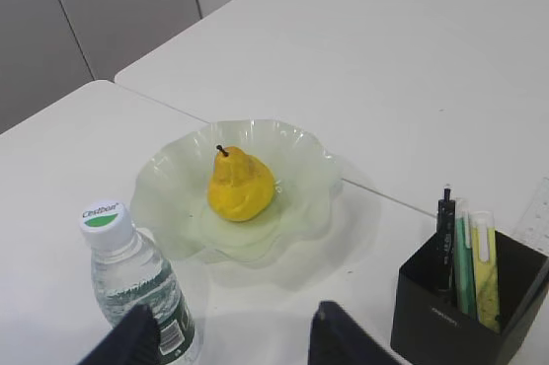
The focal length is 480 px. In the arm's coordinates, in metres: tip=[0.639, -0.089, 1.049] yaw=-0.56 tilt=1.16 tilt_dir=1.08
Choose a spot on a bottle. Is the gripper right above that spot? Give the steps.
Bottle: pixel (137, 283)
Where the gripper would land: below the picture
Gap right in the picture ~ -0.087 m
Gap up in the picture ~ 0.130 m
Picture right, in the arm's axes = (cos(yaw), sin(yaw)) = (cos(-0.56), sin(-0.56)) = (0.847, -0.531)
Picture up, in the arm's axes = (-sin(yaw), cos(yaw)) = (0.531, 0.847)
Move = gap right * picture right + gap up * picture up = -0.087 * (0.847, -0.531) + 0.130 * (0.531, 0.847) = (-0.005, 0.156) m
Goal = tip + move = (0.639, -0.089) + (-0.005, 0.156) = (0.634, 0.067) m
Distance to move = sqrt((-0.005)**2 + 0.156**2) = 0.156 m
Lined up (within 0.02 m)? 0.156 >= 0.02, so no
